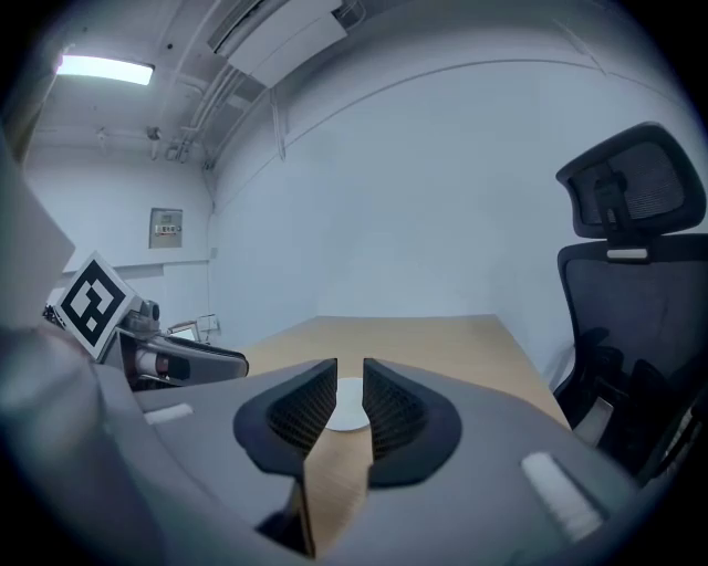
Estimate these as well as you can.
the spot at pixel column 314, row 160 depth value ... 39.7 in.
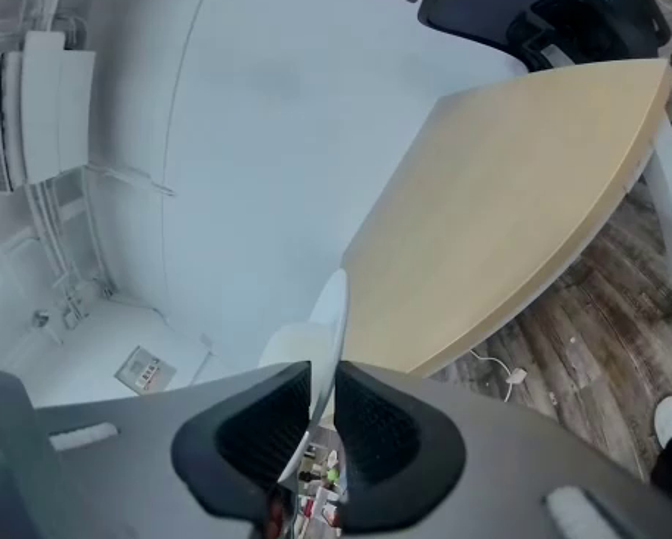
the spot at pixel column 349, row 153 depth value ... 40.9 in.
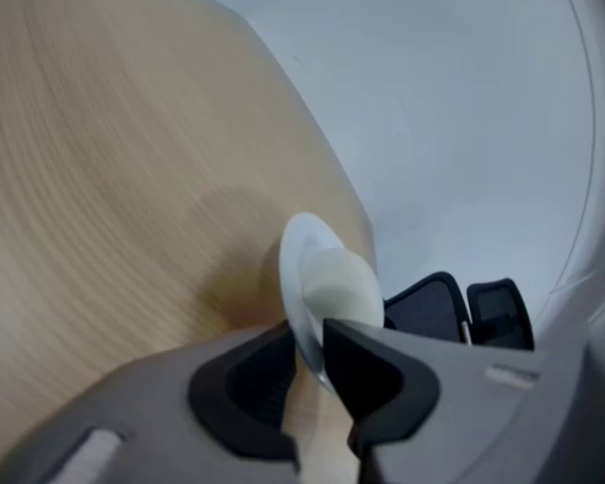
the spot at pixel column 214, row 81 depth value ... 7.3 in.
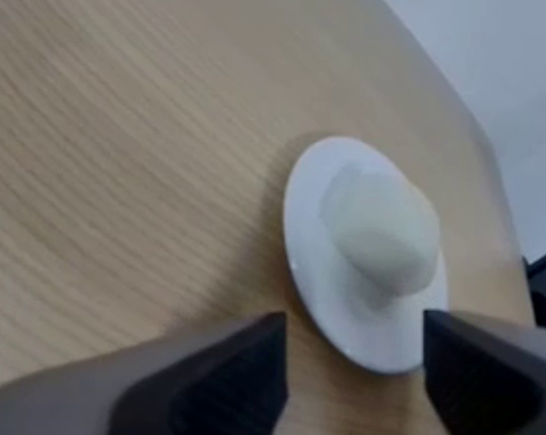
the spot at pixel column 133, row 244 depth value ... 4.5 in.
